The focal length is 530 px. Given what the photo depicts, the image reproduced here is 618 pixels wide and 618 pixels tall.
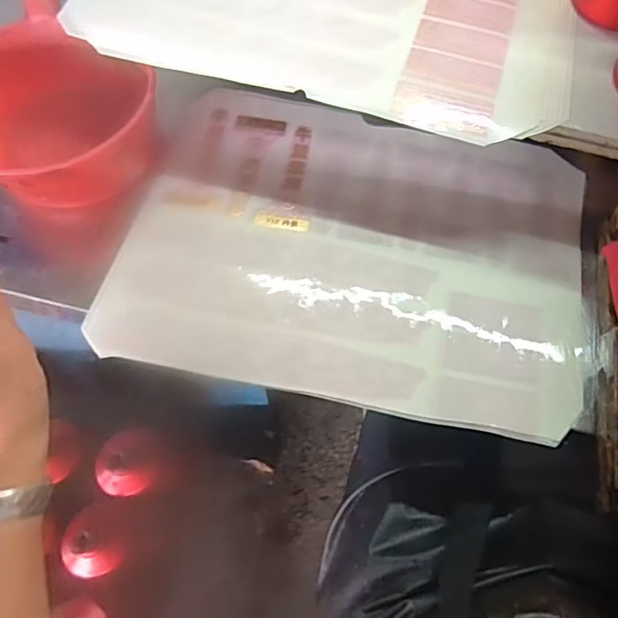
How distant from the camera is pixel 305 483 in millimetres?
908

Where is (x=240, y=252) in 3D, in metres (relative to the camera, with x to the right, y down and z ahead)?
(-0.054, -0.052, 0.469)

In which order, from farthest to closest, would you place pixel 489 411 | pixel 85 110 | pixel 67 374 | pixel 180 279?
1. pixel 67 374
2. pixel 85 110
3. pixel 180 279
4. pixel 489 411

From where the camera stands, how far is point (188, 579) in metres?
0.880

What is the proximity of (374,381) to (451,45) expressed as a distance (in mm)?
285

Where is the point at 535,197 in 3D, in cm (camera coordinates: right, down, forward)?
(21.6, -10.6, 46.1)

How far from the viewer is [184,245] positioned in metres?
0.470

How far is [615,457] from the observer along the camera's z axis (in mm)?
356

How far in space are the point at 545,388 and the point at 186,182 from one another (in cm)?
36.0

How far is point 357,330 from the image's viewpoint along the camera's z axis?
0.444 meters

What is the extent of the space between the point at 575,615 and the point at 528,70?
0.419 meters

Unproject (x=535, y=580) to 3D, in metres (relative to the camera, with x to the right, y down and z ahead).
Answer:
(0.184, 0.214, 0.430)

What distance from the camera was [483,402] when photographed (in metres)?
0.410

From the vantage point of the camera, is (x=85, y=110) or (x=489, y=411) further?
(x=85, y=110)

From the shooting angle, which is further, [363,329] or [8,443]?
[363,329]

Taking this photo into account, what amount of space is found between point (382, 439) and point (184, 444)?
19.04 inches

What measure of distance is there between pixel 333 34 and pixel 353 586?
45.7 centimetres

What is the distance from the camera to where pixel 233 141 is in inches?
19.93

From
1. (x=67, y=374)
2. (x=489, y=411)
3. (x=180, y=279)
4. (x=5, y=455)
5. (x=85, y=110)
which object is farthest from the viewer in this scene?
(x=67, y=374)

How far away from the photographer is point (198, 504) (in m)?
0.905

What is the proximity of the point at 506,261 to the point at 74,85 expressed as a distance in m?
0.445

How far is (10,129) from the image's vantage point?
513 mm
